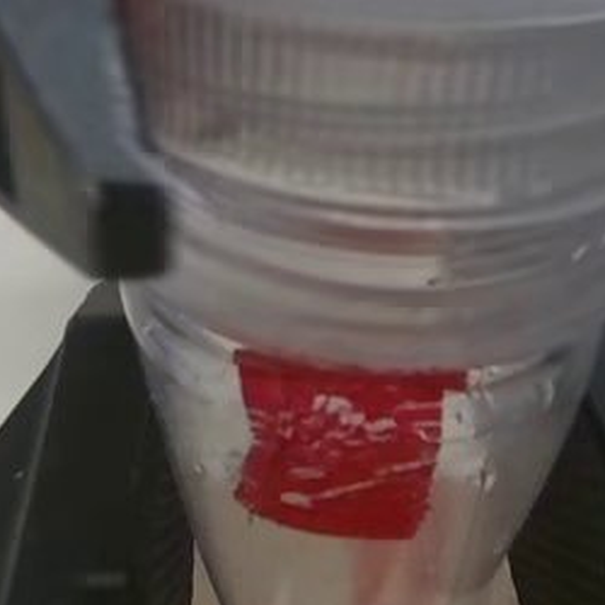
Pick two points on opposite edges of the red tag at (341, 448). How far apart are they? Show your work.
Physical size ≈ 1.1 cm
Endpoints: (252, 440), (435, 457)
Apparent size = √((435 − 252)² + (457 − 440)²) = 184 px
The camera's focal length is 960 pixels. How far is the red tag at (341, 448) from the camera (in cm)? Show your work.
Distance = focal length × physical size / apparent size = 960 × 1.1 / 184 = 5.7 cm
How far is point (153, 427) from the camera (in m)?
0.06
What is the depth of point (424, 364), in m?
0.05
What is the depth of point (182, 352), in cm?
5.6
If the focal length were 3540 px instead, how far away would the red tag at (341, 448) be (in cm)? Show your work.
Distance = focal length × physical size / apparent size = 3540 × 1.1 / 184 = 21.2 cm
